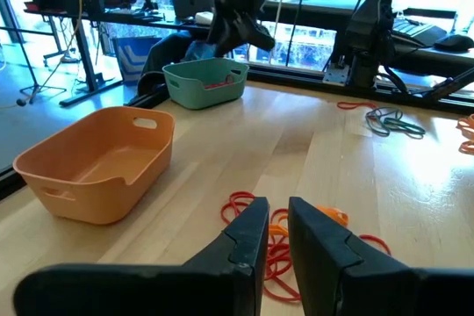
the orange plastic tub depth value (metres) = 0.33
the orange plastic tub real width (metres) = 0.15
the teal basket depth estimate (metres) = 0.49
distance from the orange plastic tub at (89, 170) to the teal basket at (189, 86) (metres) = 0.22
